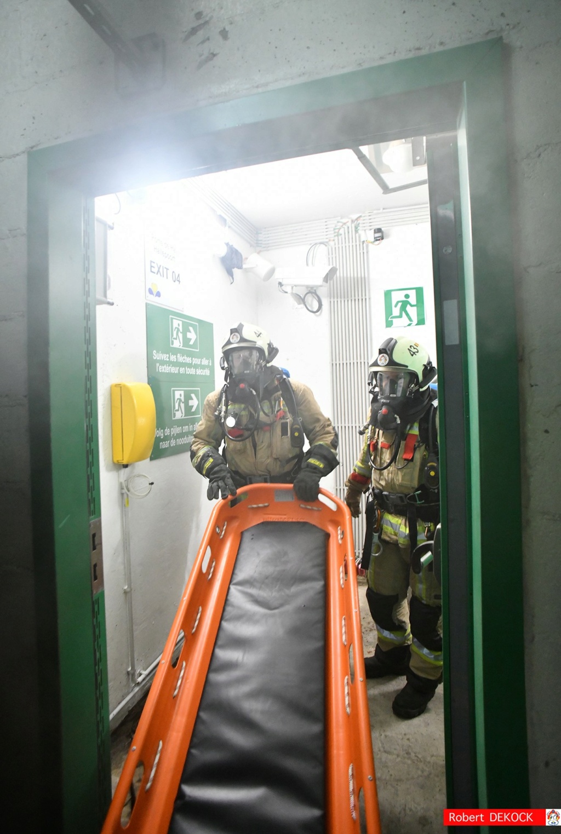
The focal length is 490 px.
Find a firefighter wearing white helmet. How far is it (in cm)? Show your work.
Pixel: (401, 519)
Endpoints: (395, 339), (405, 717)
Apparent span = √((405 - 395)² + (717 - 339)²) = 378 px
Physical span ≈ 174.1 cm
Distance from the camera = focal length · physical span / apparent span = 490 · 174.1 / 378 = 225.7 cm
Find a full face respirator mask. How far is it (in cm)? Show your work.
Pixel: (393, 397)
Endpoints: (390, 430), (396, 369)
Apparent span = √((396 - 390)² + (430 - 369)²) = 61 px
Physical span ≈ 28.0 cm
Distance from the camera = focal length · physical span / apparent span = 490 · 28.0 / 61 = 224.9 cm
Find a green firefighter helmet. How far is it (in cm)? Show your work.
Pixel: (401, 367)
Endpoints: (368, 370), (431, 363)
Apparent span = √((431 - 368)² + (370 - 363)²) = 63 px
Physical span ≈ 29.7 cm
Distance from the camera = focal length · physical span / apparent span = 490 · 29.7 / 63 = 231.0 cm
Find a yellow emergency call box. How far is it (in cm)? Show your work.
Pixel: (132, 421)
Endpoints: (132, 463), (133, 382)
Apparent span = √((133 - 132)² + (463 - 382)²) = 81 px
Physical span ≈ 34.9 cm
Distance from the camera = focal length · physical span / apparent span = 490 · 34.9 / 81 = 211.1 cm
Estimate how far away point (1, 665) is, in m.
1.279
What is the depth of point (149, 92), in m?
1.168
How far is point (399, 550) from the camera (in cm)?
230.7
